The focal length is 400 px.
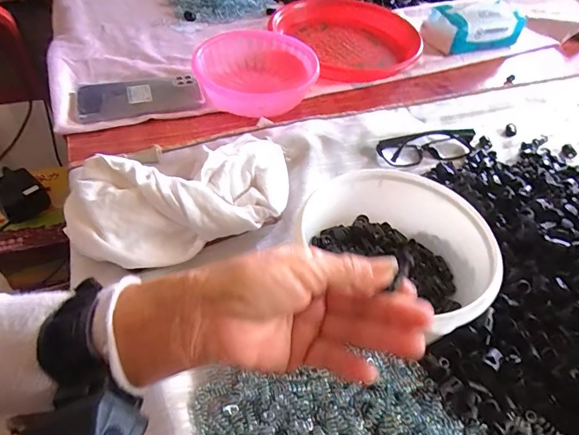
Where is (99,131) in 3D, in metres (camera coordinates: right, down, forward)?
(-0.254, -0.115, 0.532)

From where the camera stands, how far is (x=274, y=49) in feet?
2.121

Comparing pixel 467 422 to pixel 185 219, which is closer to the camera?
pixel 467 422

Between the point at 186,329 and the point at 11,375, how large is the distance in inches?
4.22

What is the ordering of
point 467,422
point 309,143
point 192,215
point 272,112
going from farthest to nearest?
point 272,112 > point 309,143 > point 192,215 > point 467,422

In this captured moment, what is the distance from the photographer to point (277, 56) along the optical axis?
2.119 feet

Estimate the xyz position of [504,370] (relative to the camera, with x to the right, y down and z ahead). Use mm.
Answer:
(156, 110, 287)

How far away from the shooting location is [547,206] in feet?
1.228

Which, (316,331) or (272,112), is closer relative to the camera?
(316,331)

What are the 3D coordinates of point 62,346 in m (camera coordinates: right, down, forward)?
(-0.125, 0.071, 0.218)

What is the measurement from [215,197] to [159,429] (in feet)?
0.627

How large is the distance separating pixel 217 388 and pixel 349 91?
1.586 feet

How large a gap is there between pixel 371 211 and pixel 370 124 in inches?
7.06

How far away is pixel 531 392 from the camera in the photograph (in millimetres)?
284

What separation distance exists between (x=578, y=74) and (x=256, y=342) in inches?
31.34

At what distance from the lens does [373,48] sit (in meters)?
0.720

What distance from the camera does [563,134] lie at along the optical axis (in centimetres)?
57.3

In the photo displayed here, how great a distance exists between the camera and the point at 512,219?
38.2cm

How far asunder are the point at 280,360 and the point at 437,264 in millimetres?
217

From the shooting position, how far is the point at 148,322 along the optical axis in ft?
0.704

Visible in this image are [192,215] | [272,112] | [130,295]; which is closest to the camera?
[130,295]

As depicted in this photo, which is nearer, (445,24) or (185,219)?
(185,219)

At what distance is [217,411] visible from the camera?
0.977 ft
